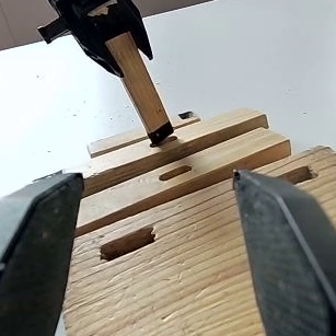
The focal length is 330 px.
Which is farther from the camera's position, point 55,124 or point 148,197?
point 55,124

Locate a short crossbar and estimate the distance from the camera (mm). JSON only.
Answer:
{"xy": [138, 81], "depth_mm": 287}

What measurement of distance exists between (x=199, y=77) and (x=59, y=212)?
434mm

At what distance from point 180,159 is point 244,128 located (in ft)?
0.228

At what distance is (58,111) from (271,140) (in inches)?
12.29

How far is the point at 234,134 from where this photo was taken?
0.312m

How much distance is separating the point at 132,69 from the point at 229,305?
0.652ft

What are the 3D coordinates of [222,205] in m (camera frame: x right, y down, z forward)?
(0.039, 0.026, 0.234)

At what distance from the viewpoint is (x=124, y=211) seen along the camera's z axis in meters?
0.250

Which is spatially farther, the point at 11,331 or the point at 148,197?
the point at 148,197

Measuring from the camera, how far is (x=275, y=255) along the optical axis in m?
0.075

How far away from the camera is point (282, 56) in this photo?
49.8cm

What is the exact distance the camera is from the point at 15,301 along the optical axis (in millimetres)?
65

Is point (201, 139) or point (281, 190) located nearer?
point (281, 190)

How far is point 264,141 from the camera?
0.931 feet

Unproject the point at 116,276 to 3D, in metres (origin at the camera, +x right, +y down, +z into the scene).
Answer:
(-0.031, 0.065, 0.200)

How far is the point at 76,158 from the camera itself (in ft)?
1.200

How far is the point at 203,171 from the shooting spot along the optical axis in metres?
0.265
